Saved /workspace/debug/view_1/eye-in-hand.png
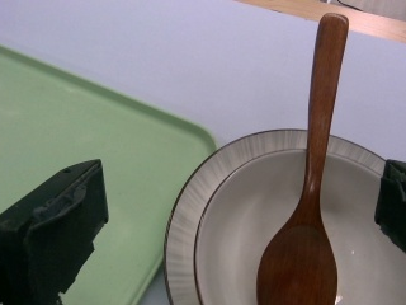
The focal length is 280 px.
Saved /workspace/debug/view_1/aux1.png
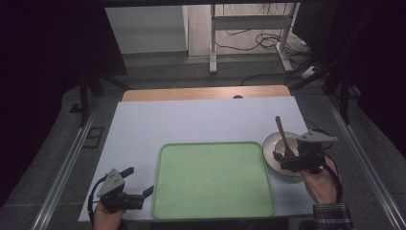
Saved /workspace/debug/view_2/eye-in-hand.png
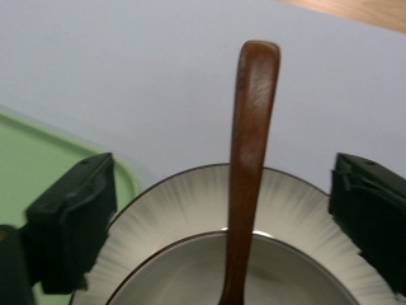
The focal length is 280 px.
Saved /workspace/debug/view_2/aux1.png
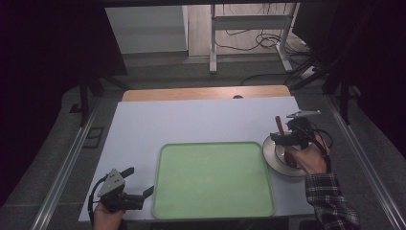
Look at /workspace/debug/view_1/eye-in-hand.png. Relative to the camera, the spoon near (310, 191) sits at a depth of 14.6 centimeters.
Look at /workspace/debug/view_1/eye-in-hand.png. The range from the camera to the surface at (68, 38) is 34.9 centimeters.
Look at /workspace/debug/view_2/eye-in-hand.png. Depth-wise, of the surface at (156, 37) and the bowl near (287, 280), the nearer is the bowl near (287, 280).
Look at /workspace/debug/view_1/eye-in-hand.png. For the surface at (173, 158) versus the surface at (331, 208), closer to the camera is the surface at (331, 208).
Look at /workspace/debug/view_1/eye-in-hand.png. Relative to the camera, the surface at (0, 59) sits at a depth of 32.3 centimeters.
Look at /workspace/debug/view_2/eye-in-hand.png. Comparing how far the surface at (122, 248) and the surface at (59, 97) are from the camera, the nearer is the surface at (122, 248).
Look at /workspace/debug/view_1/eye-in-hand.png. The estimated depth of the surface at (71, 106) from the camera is 27.7 centimeters.
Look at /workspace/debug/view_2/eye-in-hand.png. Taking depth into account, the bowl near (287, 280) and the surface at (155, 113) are 16.0 centimeters apart.
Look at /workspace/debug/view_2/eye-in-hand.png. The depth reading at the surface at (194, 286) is 12.8 centimeters.
